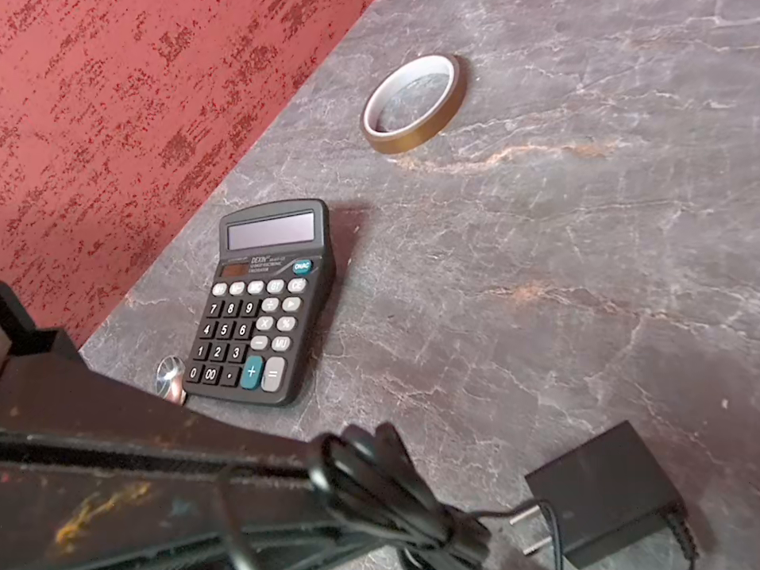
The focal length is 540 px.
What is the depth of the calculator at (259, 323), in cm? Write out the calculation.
True size ≈ 14.7 cm
Edges: (241, 401), (289, 200)
Size in pixels = √((289 − 241)² + (401 − 200)²) = 207 px
Distance from the camera = focal length × true size / size in pixels = 540 × 14.7 / 207 = 38.3 cm
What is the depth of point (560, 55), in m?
0.392
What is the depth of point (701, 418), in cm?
22.9
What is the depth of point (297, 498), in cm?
10.3
